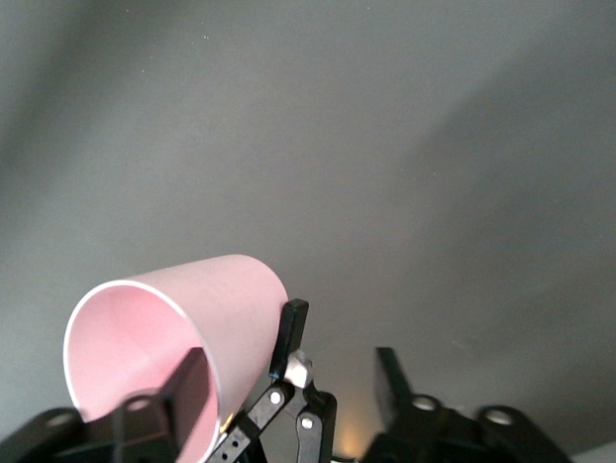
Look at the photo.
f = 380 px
How far does pixel column 467, row 237 sit from pixel column 512, row 385, in m? Tell me briefly. Somewhere around 0.290 metres.
Which is at less depth: pixel column 431, row 138 or pixel column 512, row 385? Tell me briefly. Pixel column 431, row 138 is the nearer one.
Pixel column 484, row 96: more than 0.23 metres from the lens or not? Return a boolean. True
Who's farther from the camera here, pixel column 3, row 284 or pixel column 452, row 282? Tell me briefly. That's pixel column 3, row 284.
